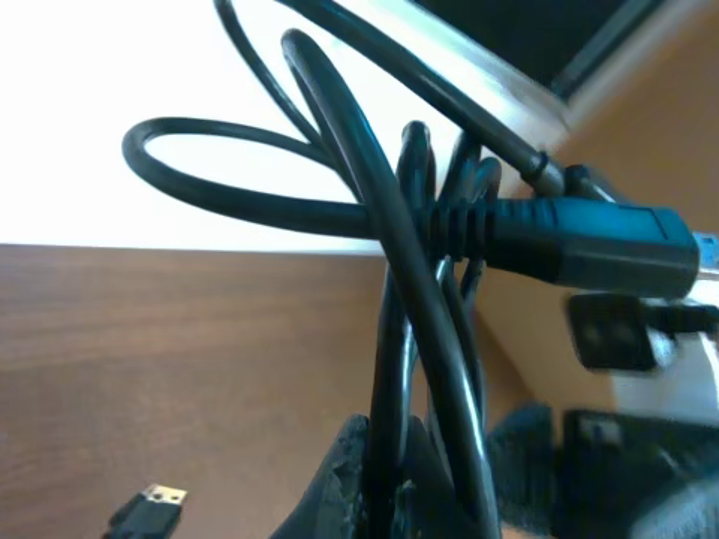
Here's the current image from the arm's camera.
Operator: Give me the depth of point (261,503). Spell it out.
Robot: Fifty centimetres.
Operator: How far from the camera would you say point (283,337) is? Spell it out.
Robot: Sixty-six centimetres.
Operator: Given point (656,78) and point (655,454), return the one closer to the camera.
Robot: Point (655,454).
Operator: Would you say point (584,132) sits under 200 centimetres away from the camera? Yes or no?
Robot: Yes.
Operator: Need depth of point (53,122) from the camera. Spell it out.
Robot: Forty-four centimetres.
